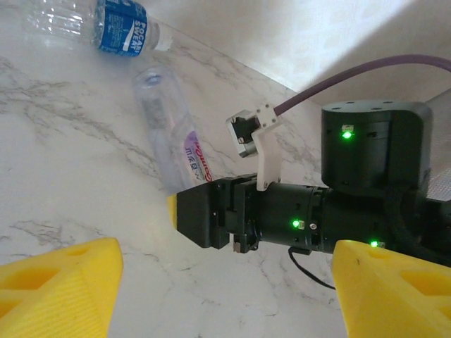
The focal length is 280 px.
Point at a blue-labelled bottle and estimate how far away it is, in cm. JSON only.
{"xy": [116, 27], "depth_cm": 30.6}
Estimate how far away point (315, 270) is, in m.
0.410
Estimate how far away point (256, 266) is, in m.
0.354
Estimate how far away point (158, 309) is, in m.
0.270
